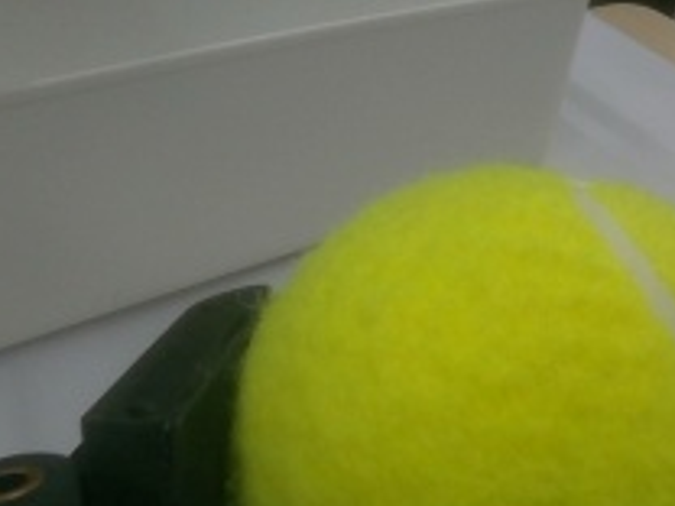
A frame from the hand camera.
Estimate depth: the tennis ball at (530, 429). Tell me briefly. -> The camera sees the tennis ball at (530, 429) at a depth of 46 mm.
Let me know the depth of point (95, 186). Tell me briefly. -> The estimated depth of point (95, 186) from the camera is 227 mm.
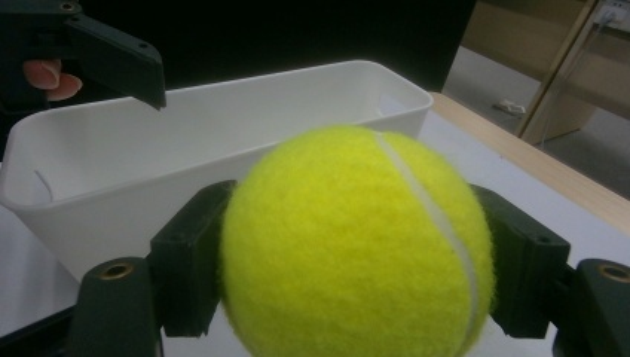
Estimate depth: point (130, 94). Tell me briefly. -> The camera sees point (130, 94) at a depth of 136 mm.
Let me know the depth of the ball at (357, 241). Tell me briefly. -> The estimated depth of the ball at (357, 241) from the camera is 49 mm.
